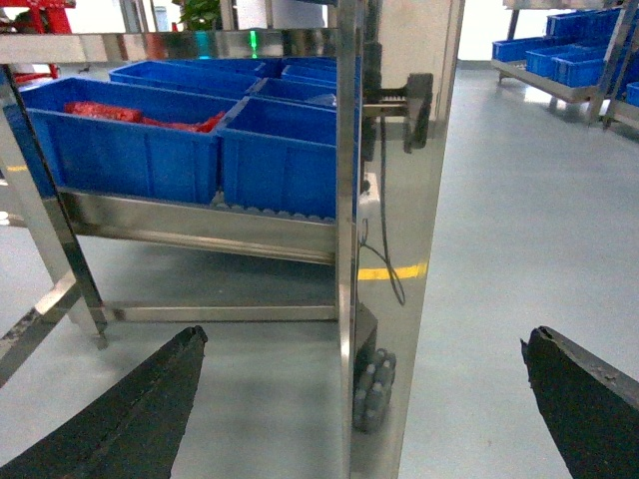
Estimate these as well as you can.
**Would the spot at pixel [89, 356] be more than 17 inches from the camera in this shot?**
yes

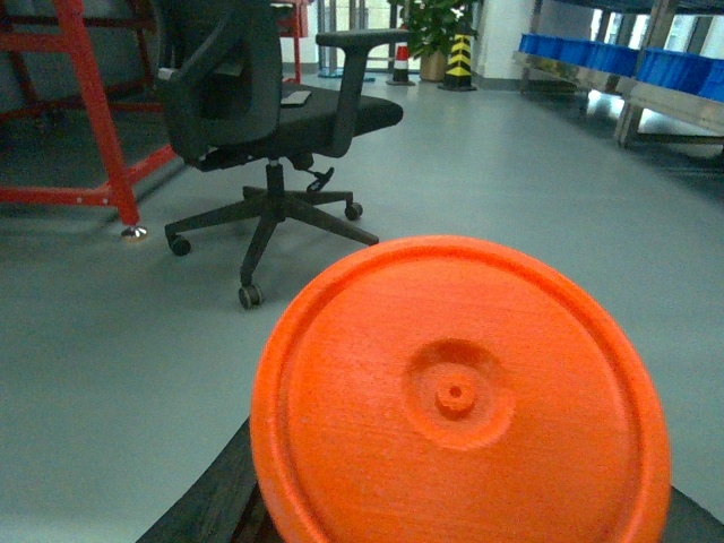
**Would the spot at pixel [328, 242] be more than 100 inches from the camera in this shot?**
no

